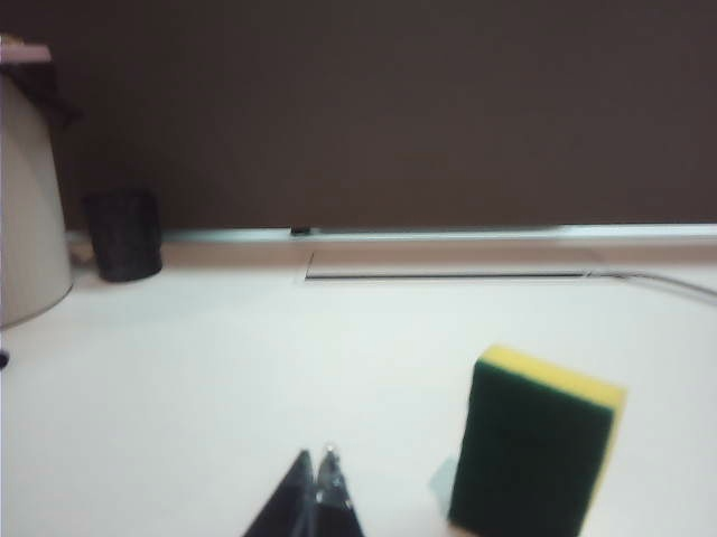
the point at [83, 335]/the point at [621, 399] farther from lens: The point at [83, 335]
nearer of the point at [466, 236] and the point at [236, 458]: The point at [236, 458]
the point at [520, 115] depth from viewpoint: 25.9 inches
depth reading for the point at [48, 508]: 12.3 inches
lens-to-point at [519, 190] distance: 27.8 inches
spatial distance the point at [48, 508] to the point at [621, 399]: 13.3 inches
